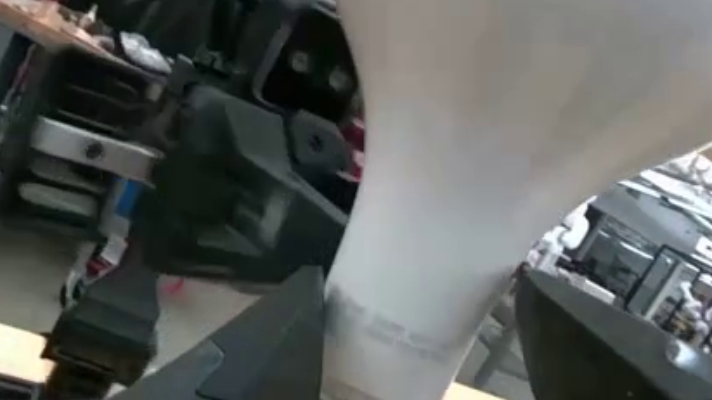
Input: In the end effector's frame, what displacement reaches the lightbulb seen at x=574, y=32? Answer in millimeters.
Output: 20 mm to the right, then 49 mm up, then 10 mm back
